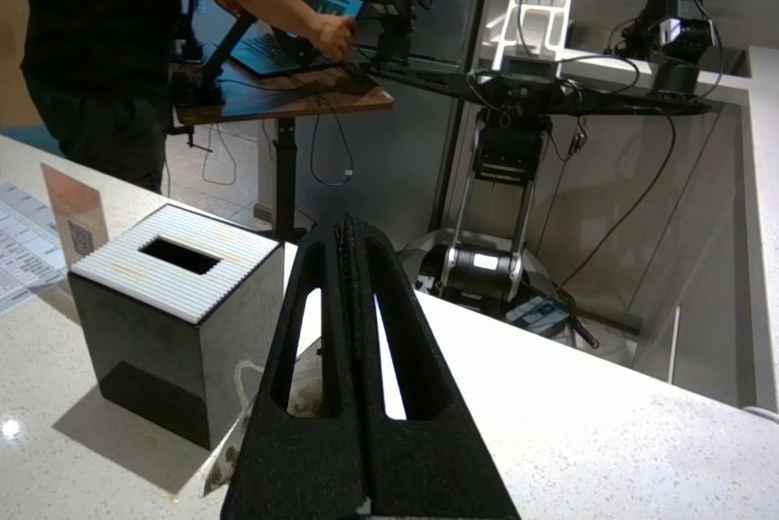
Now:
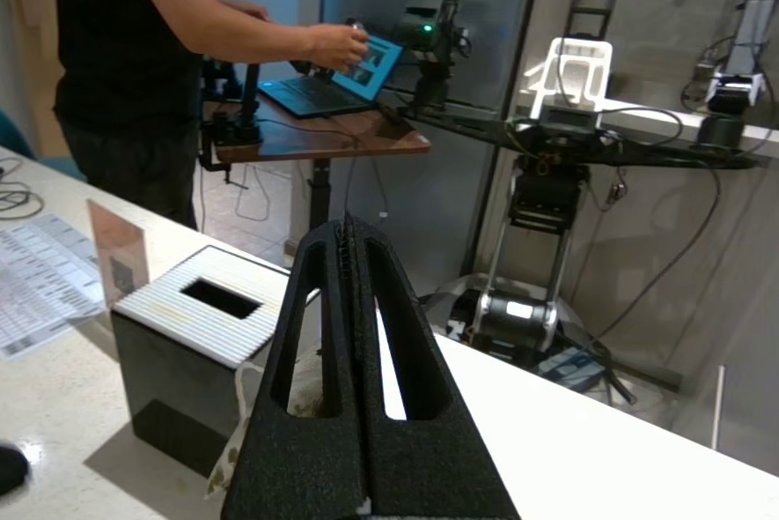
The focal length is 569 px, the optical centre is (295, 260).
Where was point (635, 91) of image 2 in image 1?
[594, 40]
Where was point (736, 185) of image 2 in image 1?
[691, 131]
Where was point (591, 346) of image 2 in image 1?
[556, 294]
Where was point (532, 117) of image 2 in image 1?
[494, 69]
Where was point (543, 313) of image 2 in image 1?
[508, 264]
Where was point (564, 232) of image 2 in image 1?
[528, 183]
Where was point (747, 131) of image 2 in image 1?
[701, 77]
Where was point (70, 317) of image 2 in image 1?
[32, 285]
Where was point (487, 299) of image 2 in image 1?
[454, 252]
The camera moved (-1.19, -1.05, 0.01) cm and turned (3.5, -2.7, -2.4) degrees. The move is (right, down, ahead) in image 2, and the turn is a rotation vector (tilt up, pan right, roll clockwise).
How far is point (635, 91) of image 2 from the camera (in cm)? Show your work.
Match in image 1: (594, 40)
Lens distortion: small
With the camera's turn undone = (594, 40) rotated by (-3.5, 2.7, 2.4) degrees = (631, 87)
Parallax in x = 631 - 635 = -4 px, too small to triangulate
Depth ~ 172.8 cm
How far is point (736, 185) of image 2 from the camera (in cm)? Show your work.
Match in image 1: (691, 131)
Lens distortion: small
With the camera's turn undone = (691, 131) rotated by (-3.5, 2.7, 2.4) degrees = (732, 181)
Parallax in x = 732 - 736 = -4 px, too small to triangulate
Depth ~ 132.2 cm
